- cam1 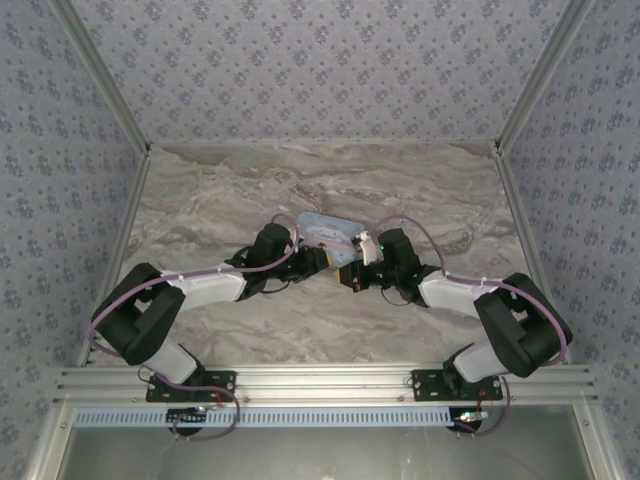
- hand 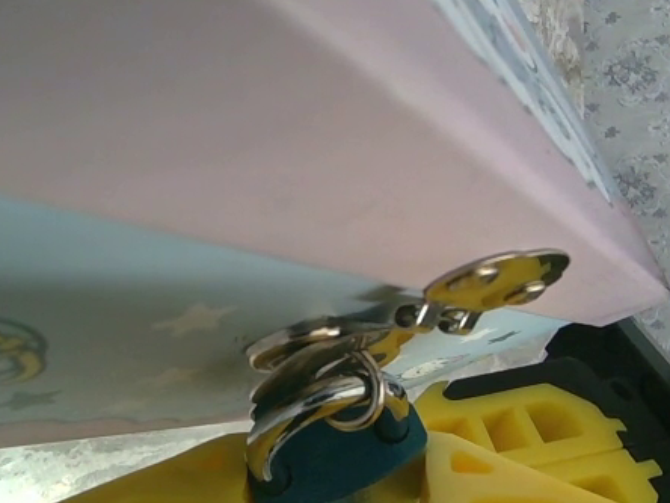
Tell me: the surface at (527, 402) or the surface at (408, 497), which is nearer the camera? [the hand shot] The surface at (408, 497) is closest.
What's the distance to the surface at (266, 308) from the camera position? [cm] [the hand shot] Depth: 6.7 cm.
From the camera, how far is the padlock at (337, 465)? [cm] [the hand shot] I'd say 7.5 cm.
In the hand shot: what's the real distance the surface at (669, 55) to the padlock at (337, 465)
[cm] Straight line: 64.4 cm.
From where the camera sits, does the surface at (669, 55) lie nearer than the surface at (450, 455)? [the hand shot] No
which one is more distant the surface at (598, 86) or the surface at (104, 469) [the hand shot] The surface at (598, 86) is deeper.
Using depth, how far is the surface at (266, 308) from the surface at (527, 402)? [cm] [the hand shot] Somewhere around 9.0 cm.
